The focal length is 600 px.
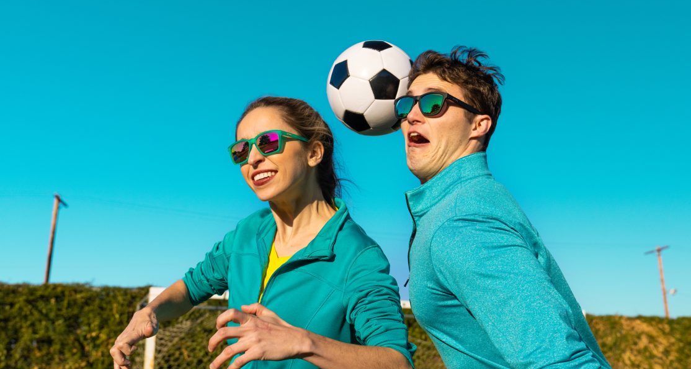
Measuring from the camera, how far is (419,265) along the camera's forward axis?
2171 millimetres

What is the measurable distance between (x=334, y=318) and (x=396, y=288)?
337mm

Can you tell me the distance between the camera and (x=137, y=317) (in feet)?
10.5

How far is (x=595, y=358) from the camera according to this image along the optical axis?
1666 millimetres

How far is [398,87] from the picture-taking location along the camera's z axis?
418cm

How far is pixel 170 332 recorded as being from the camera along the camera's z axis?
977cm

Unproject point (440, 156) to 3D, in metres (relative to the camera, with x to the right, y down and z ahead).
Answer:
(0.40, -0.12, 2.54)

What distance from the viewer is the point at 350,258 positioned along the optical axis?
10.1 feet

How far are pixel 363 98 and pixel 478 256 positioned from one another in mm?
2540

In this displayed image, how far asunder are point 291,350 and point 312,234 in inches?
54.0

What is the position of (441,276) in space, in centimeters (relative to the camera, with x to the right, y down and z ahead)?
(32, 30, 198)

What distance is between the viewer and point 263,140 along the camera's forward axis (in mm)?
3367

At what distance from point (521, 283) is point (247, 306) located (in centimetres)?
102

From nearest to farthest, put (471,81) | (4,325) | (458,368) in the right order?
(458,368) → (471,81) → (4,325)

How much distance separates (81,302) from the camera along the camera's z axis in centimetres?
1035

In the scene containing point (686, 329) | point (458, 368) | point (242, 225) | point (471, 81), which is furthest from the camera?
point (686, 329)

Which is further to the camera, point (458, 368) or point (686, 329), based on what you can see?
point (686, 329)

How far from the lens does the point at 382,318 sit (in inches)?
107

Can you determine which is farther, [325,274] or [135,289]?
[135,289]

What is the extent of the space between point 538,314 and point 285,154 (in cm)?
200

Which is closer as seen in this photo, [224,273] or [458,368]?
[458,368]

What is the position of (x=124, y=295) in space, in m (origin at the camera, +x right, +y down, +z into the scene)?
(-3.83, 1.92, 10.50)

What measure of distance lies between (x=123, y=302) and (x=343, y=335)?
27.7ft
